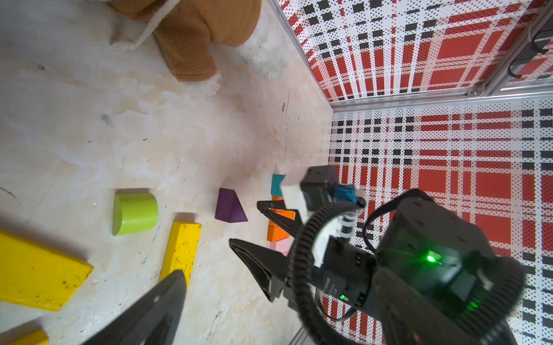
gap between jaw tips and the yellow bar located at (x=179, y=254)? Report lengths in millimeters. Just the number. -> 164
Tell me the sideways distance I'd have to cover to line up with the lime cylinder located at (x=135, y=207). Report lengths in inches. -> 5.0 to the left
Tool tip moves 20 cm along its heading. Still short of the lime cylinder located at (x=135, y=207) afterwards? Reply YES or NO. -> NO.
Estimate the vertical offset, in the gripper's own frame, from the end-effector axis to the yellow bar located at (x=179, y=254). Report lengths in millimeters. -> 85 down
